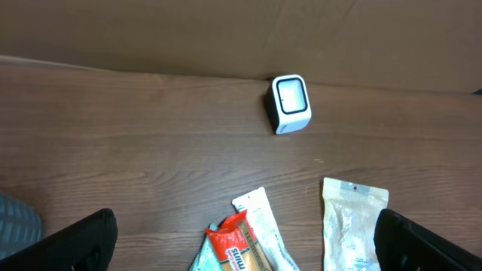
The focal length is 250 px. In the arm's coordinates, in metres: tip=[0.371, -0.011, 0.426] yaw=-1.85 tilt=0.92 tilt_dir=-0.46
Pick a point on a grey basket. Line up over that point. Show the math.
Grey basket: pixel (20, 221)
Going straight down, the gripper lands at: (189, 245)
Error right in the image ~ -0.253 m
Error up in the image ~ 0.026 m
Image right, in the arm's axes = (cos(yaw), sin(yaw)) = (cos(-1.85), sin(-1.85)) = (-0.276, -0.961)
Image up, in the arm's axes = (-sin(yaw), cos(yaw)) = (0.961, -0.276)
Move = error right * image right + error up * image up = -0.253 * (-0.276, -0.961) + 0.026 * (0.961, -0.276) = (0.095, 0.236) m
Target = tip + move = (0.371, -0.011) + (0.095, 0.236) = (0.466, 0.225) m
Distance to move = sqrt(0.095**2 + 0.236**2) = 0.254 m
Lined up before the move (within 0.02 m)? 0.254 >= 0.02, so no
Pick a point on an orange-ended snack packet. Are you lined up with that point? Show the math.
Orange-ended snack packet: pixel (239, 254)
Going straight down, the gripper lands at: (189, 245)
Error right in the image ~ 0.090 m
Error up in the image ~ -0.015 m
Image right, in the arm's axes = (cos(yaw), sin(yaw)) = (cos(-1.85), sin(-1.85)) = (-0.276, -0.961)
Image up, in the arm's axes = (-sin(yaw), cos(yaw)) = (0.961, -0.276)
Move = error right * image right + error up * image up = 0.090 * (-0.276, -0.961) + (-0.015) * (0.961, -0.276) = (-0.039, -0.082) m
Target = tip + move = (0.371, -0.011) + (-0.039, -0.082) = (0.332, -0.093) m
Distance to move = sqrt((-0.039)**2 + (-0.082)**2) = 0.091 m
Lined up (within 0.02 m)? 0.091 >= 0.02, so no
